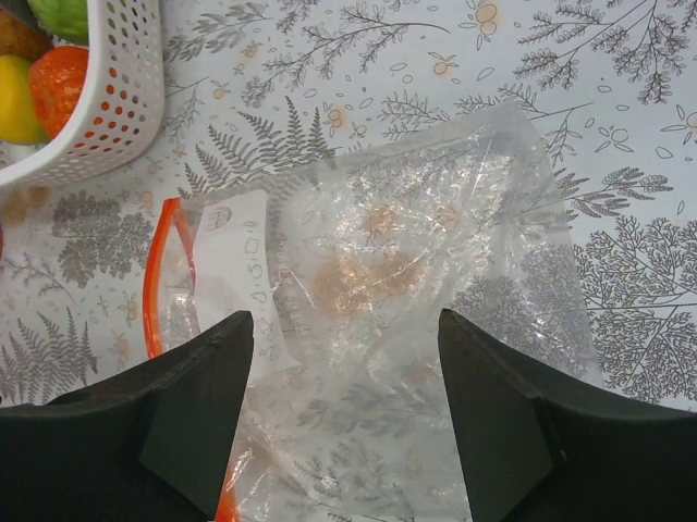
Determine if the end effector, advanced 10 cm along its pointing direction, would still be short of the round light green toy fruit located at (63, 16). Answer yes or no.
Yes
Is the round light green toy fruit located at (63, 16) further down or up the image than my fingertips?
Up
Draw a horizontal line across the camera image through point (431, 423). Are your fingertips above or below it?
Above
